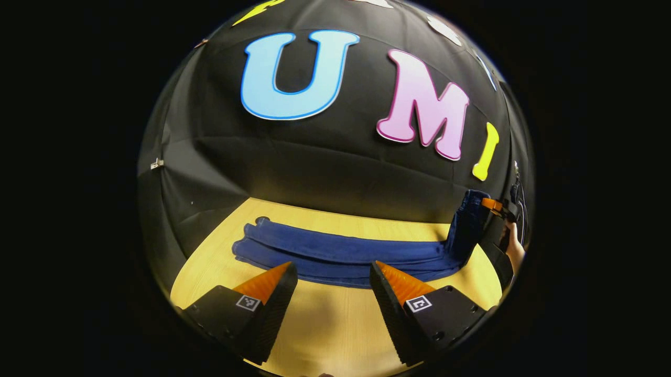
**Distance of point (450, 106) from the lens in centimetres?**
34.4 cm

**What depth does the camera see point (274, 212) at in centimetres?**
55.6 cm

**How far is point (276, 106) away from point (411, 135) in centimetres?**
36.4 cm

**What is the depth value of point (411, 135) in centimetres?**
39.7 cm

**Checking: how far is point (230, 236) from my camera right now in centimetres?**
39.3 cm

